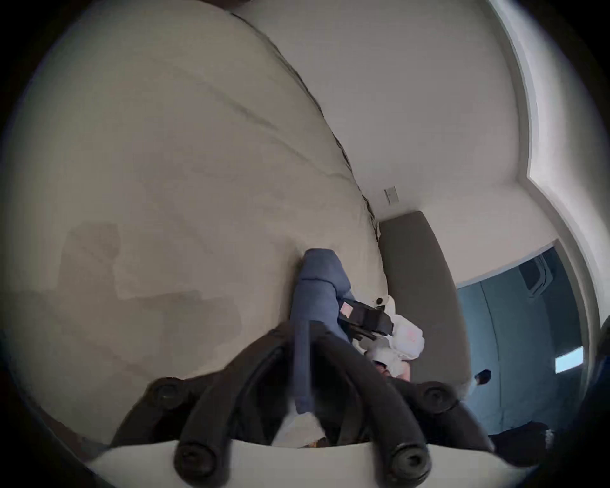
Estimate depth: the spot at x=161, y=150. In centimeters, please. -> 10.6 centimeters
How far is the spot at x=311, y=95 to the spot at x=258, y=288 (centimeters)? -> 133.7 centimeters
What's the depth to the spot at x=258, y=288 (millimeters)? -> 175 millimeters
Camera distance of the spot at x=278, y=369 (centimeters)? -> 7.3 centimeters
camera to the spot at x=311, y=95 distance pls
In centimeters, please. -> 96.8 centimeters
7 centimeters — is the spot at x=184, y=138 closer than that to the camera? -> Nope
